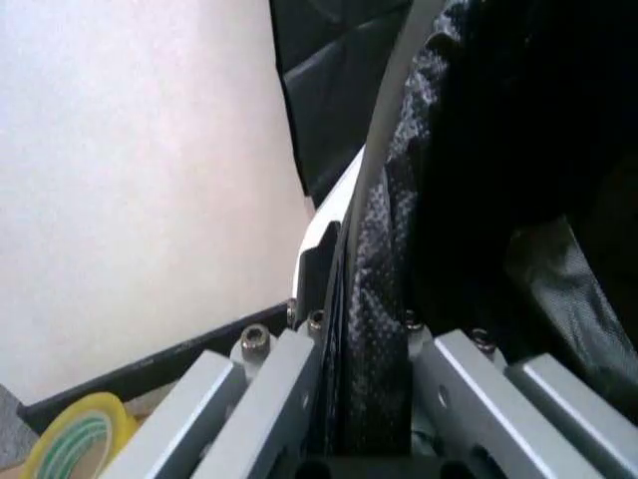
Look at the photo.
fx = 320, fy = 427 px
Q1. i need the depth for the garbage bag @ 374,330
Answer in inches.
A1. around 3.3 inches

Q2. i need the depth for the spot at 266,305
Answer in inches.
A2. around 19.8 inches

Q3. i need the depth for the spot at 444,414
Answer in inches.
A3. around 3.1 inches

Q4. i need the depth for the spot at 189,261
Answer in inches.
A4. around 17.1 inches

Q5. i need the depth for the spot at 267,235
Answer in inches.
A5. around 17.5 inches

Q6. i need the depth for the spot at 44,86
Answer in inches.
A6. around 12.2 inches

